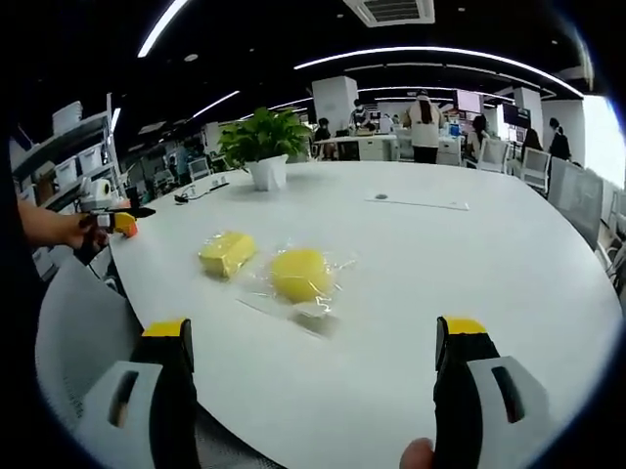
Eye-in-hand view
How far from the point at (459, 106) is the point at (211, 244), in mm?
3430 mm
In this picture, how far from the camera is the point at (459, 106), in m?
2.051 m
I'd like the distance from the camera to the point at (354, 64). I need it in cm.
386.8 cm
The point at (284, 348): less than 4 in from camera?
no
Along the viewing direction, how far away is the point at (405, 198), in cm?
53.3 cm
